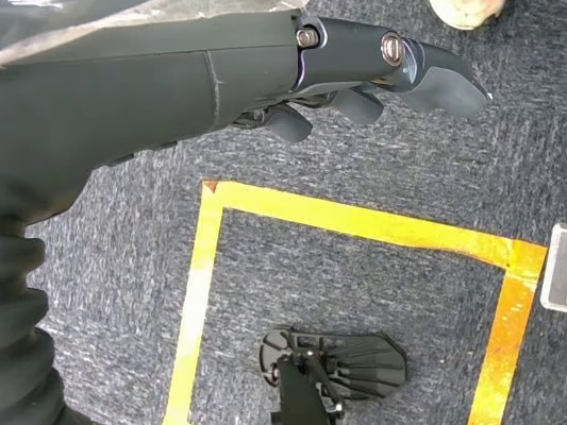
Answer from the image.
- Please determine whether the spot at pixel <86, 291> is closer to the camera than the spot at pixel <263, 225>. Reply YES or NO.
- NO
- dist the spot at pixel <86, 291> to the spot at pixel <404, 412>? Say it as you would aloud.
- Fifty-eight centimetres
- Am I right that the spot at pixel <123, 206> is closer to the camera than the spot at pixel <404, 412>, or not? Reply YES or NO.
- NO
- Give the depth of the spot at pixel <221, 234> relative to the camera. Say it as you would aloud.
- Seventy-four centimetres
